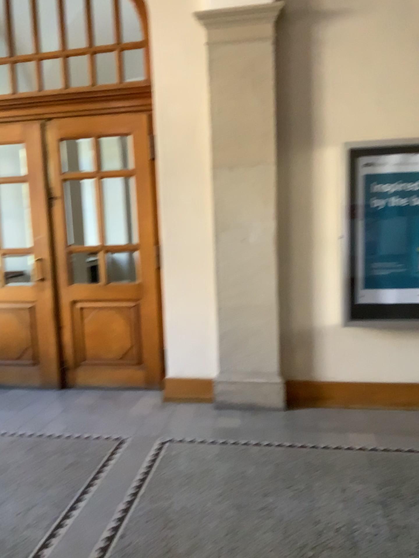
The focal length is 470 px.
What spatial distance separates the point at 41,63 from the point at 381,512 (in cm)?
451

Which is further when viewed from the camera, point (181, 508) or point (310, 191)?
point (310, 191)

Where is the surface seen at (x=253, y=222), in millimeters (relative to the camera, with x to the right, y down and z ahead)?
(374, -424, 3920)

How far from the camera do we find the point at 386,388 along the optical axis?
396cm

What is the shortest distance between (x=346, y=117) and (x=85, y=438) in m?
3.28

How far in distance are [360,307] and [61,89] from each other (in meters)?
3.34

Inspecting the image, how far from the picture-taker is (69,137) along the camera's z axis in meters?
4.43

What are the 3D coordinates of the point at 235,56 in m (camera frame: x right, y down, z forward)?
(0.22, -1.74, 3.76)

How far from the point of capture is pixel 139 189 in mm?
4387

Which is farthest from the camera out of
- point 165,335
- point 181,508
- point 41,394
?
point 41,394

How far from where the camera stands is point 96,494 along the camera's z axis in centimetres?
282

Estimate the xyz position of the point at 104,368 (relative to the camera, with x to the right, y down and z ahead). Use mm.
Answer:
(-1028, 947, 4629)

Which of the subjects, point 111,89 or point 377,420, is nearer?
point 377,420

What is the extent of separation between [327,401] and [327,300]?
0.89 meters

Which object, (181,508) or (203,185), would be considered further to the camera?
(203,185)

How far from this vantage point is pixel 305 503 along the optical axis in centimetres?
267

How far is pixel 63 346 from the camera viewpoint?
4.66 meters

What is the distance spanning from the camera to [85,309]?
15.1ft

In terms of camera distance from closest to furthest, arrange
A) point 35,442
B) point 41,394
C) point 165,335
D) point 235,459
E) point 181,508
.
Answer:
point 181,508 → point 235,459 → point 35,442 → point 165,335 → point 41,394

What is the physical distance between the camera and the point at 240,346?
13.2 ft

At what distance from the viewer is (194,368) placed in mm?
4223

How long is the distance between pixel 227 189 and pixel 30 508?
2.65m

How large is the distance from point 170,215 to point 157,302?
2.86ft
